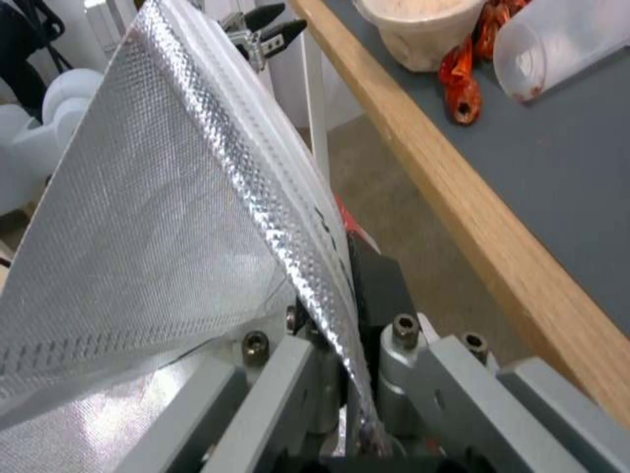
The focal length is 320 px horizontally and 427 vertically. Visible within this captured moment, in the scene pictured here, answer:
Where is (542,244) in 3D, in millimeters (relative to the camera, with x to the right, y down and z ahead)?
(158, 4, 222)

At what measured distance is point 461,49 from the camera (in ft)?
1.01

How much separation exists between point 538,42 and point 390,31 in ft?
0.43

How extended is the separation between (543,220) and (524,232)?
0.02 m

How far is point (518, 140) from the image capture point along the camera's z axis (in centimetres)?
27.7

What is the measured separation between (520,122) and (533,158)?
1.51 inches

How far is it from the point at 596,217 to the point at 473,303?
33.25 inches

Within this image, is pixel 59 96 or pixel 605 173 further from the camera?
pixel 59 96

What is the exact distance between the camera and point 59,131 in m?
0.33

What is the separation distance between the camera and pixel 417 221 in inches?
47.55

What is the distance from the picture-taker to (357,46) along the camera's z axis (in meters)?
0.41

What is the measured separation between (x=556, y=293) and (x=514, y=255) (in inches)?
1.19

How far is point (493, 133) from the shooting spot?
0.29m

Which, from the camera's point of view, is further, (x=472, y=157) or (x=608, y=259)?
(x=472, y=157)

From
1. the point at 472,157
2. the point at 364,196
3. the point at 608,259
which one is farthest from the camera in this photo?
the point at 364,196

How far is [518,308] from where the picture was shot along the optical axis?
0.20 metres

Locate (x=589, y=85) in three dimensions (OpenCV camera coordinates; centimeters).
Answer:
(25.3, -10.6, 29.3)

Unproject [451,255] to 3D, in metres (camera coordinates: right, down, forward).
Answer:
(0.465, 0.047, 1.107)

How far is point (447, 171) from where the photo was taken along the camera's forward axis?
0.28 m

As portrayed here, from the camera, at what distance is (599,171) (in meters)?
0.25

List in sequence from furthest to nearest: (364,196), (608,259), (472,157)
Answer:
(364,196)
(472,157)
(608,259)

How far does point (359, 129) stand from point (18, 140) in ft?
4.51
